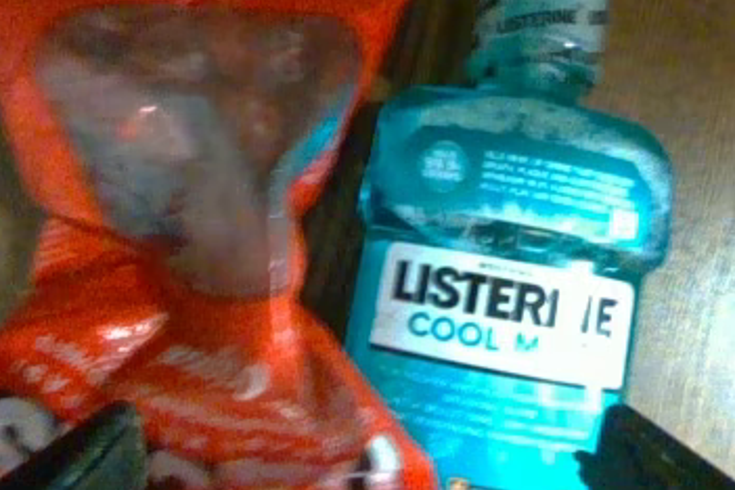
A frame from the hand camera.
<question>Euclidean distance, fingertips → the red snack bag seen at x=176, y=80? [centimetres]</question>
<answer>9.1cm</answer>
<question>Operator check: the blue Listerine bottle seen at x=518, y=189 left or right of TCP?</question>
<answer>right</answer>
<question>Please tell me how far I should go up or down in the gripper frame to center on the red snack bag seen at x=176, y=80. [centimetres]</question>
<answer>3.1cm up</answer>
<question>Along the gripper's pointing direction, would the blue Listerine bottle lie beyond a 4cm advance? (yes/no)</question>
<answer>yes</answer>
